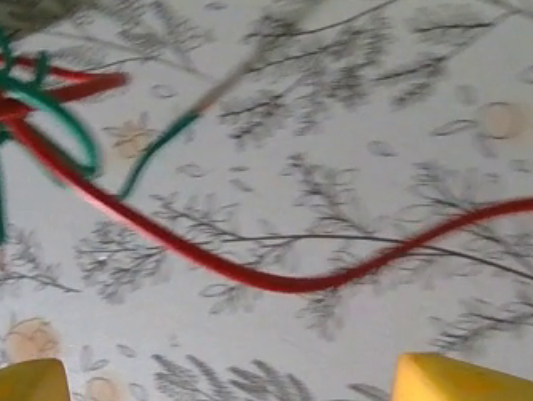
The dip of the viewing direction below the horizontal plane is 76 deg.
